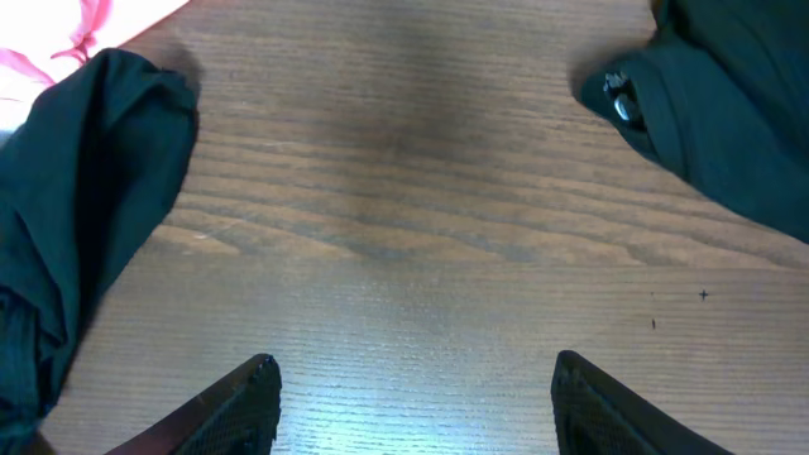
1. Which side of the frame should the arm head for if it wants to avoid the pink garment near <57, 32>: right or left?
Right.
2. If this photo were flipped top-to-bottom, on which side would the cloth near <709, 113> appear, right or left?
Right.
